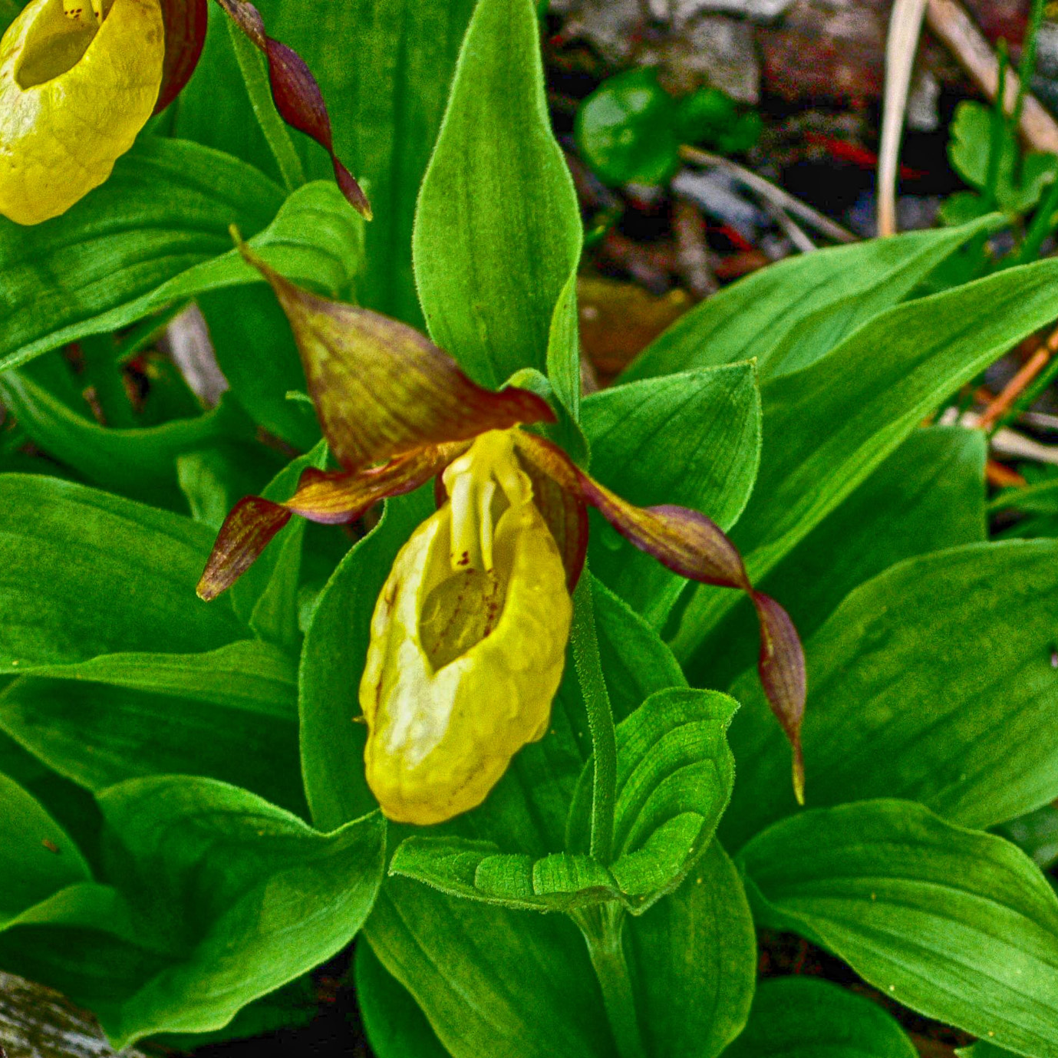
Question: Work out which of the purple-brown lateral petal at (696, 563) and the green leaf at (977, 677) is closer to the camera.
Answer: purple-brown lateral petal

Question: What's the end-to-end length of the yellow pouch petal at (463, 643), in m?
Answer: 0.034

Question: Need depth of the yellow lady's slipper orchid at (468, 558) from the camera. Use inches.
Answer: 5.7

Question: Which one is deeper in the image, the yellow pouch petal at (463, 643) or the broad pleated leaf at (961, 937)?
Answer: broad pleated leaf

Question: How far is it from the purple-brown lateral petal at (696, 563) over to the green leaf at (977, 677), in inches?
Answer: 2.5

